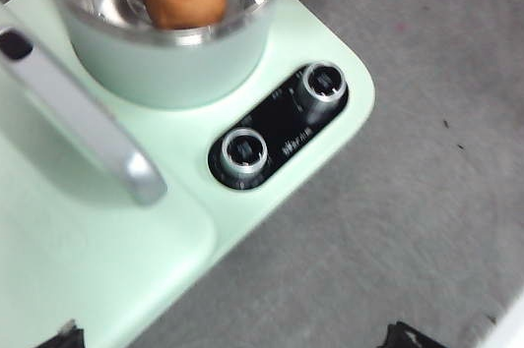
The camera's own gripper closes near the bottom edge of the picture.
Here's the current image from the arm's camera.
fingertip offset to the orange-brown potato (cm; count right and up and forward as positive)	(-4, +10, +22)
